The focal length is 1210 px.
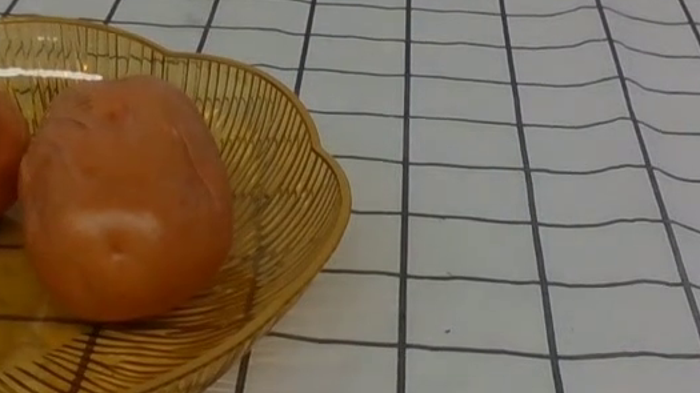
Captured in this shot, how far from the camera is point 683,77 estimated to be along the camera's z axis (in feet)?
1.842

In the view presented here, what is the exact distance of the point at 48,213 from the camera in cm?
35.0

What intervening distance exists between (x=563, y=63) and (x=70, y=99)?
26.3 centimetres

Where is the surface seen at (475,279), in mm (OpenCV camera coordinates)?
(43, 28, 412)

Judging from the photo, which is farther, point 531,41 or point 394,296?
point 531,41

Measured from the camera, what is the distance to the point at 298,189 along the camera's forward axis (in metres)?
0.403

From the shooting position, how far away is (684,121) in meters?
0.523

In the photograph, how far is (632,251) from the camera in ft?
1.415

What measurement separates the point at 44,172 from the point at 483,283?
0.491ft

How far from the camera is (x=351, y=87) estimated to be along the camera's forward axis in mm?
538

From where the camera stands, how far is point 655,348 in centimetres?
38.3

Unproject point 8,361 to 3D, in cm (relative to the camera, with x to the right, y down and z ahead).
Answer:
(-10.3, 5.0, 36.2)

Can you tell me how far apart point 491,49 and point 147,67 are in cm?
18.7

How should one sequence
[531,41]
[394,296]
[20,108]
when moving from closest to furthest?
[394,296] < [20,108] < [531,41]

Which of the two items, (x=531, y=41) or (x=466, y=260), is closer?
(x=466, y=260)

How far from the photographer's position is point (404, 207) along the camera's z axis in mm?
451

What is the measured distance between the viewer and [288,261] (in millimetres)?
375

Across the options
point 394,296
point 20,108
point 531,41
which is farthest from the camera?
point 531,41

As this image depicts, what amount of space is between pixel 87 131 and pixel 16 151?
0.181 feet

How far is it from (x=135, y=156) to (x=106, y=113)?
0.022 m

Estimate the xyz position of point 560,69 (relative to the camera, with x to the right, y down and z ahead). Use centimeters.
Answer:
(9.6, -5.8, 56.2)

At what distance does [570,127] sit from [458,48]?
0.285 feet
